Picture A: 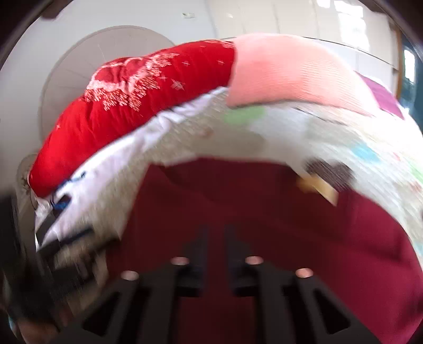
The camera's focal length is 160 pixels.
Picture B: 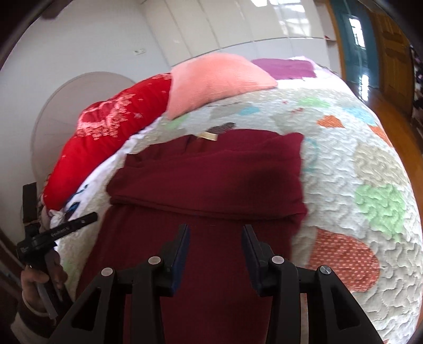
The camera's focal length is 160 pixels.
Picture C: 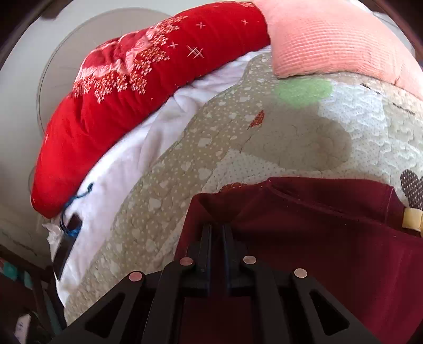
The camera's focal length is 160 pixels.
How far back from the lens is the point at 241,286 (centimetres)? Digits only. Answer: 6.2
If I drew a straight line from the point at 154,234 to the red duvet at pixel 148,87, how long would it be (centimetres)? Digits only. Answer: 25.4
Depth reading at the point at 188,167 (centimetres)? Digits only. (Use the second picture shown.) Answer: 28.3
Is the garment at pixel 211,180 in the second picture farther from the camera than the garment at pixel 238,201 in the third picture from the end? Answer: Yep
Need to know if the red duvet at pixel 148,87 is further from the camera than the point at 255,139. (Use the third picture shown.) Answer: Yep
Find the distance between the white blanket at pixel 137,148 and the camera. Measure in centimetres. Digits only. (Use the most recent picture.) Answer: 25.9
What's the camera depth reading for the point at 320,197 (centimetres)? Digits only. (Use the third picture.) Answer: 10.5
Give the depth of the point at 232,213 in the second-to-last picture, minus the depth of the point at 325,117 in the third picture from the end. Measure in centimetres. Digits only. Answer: -6.0
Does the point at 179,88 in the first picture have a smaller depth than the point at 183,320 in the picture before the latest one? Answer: Nope
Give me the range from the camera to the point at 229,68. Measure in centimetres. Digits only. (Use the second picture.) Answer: 45.5
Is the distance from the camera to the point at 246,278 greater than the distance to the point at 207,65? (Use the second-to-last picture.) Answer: Nope
